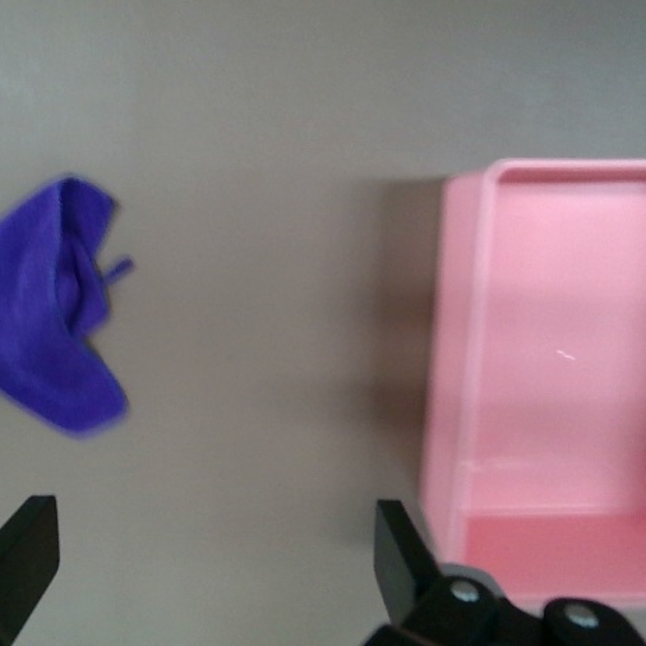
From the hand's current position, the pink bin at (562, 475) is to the right.
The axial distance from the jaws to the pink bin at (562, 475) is 303 mm.
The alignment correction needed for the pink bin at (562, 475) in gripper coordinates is 288 mm right and 122 mm down.
